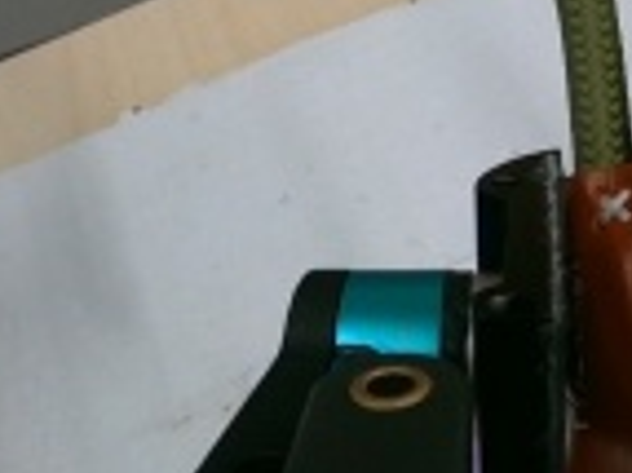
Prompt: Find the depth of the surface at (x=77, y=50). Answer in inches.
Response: 19.1 in

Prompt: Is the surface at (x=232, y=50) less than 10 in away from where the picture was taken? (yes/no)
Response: No

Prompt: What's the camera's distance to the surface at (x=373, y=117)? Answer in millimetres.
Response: 398 mm

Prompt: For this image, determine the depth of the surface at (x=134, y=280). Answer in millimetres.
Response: 386 mm

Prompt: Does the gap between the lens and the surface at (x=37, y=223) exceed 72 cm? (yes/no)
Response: No

